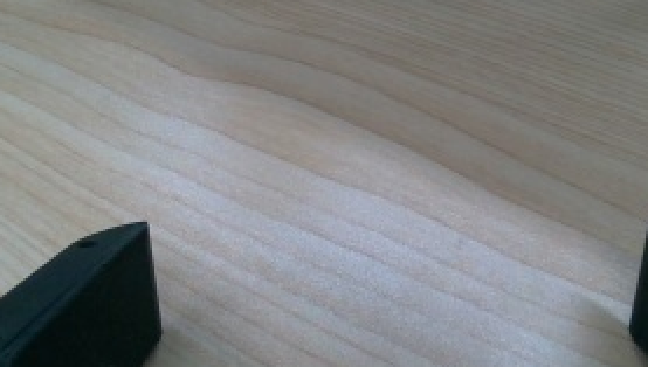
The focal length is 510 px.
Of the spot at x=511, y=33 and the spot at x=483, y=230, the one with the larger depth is the spot at x=511, y=33.
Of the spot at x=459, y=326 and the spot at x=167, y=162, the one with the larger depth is the spot at x=167, y=162.
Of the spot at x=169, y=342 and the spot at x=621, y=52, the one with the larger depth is the spot at x=621, y=52.
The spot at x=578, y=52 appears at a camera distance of 5.4 in.
